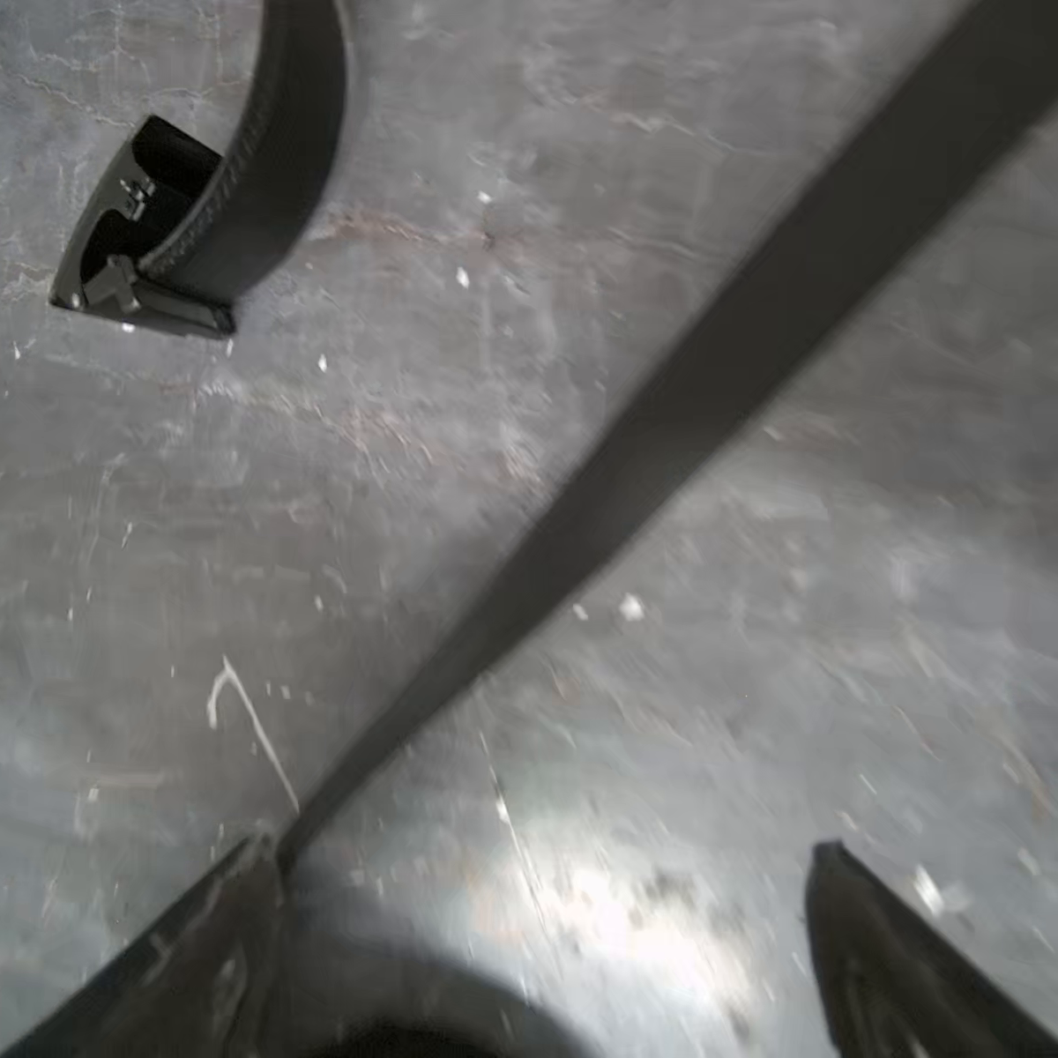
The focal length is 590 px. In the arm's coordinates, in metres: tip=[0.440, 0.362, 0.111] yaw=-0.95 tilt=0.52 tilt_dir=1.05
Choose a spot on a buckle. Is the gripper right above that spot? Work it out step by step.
Buckle: pixel (153, 182)
Where the gripper would land: (629, 704)
Offset right in the picture ≈ -0.136 m
Offset up in the picture ≈ 0.147 m
Picture right, in the arm's axes = (cos(yaw), sin(yaw)) = (cos(-0.95), sin(-0.95)) = (0.582, -0.813)
Picture up, in the arm's axes = (-sin(yaw), cos(yaw)) = (0.813, 0.582)
Move = offset right × picture right + offset up × picture up = -0.136 × (0.582, -0.813) + 0.147 × (0.813, 0.582) = (0.040, 0.196) m
Goal = tip + move = (0.440, 0.362) + (0.040, 0.196) = (0.480, 0.558) m
Length of the move = √(0.040² + 0.196²) = 0.200 m
Lined up (within 0.02 m)? 0.200 ≥ 0.02, so no
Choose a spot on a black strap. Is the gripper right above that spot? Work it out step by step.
Black strap: pixel (1017, 49)
Where the gripper would land: (629, 704)
Offset right in the picture ≈ 0.103 m
Offset up in the picture ≈ 0.170 m
Picture right, in the arm's axes = (cos(yaw), sin(yaw)) = (cos(-0.95), sin(-0.95)) = (0.582, -0.813)
Picture up, in the arm's axes = (-sin(yaw), cos(yaw)) = (0.813, 0.582)
Move = offset right × picture right + offset up × picture up = 0.103 × (0.582, -0.813) + 0.170 × (0.813, 0.582) = (0.198, 0.015) m
Goal = tip + move = (0.440, 0.362) + (0.198, 0.015) = (0.638, 0.377) m
Length of the move = √(0.198² + 0.015²) = 0.199 m
Lined up (within 0.02 m)? 0.199 ≥ 0.02, so no
